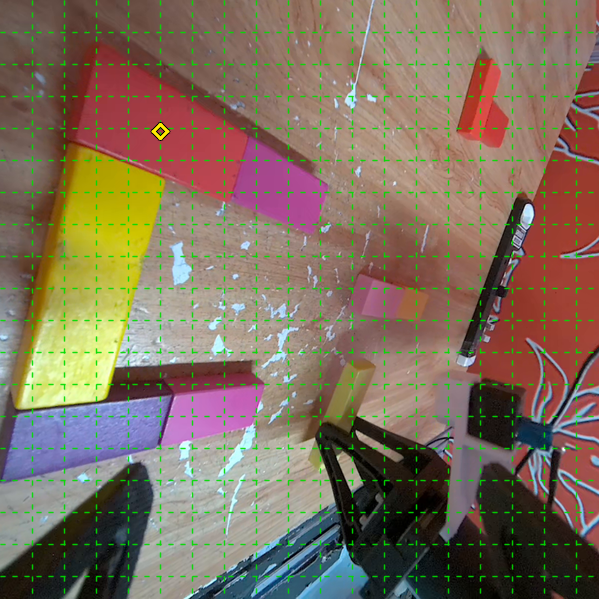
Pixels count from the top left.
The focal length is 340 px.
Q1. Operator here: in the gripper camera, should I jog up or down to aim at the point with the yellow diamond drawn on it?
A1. Up

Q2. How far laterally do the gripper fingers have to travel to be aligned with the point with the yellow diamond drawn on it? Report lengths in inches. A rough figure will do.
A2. Left 2in

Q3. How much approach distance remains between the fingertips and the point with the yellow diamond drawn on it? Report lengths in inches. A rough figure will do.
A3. 3in

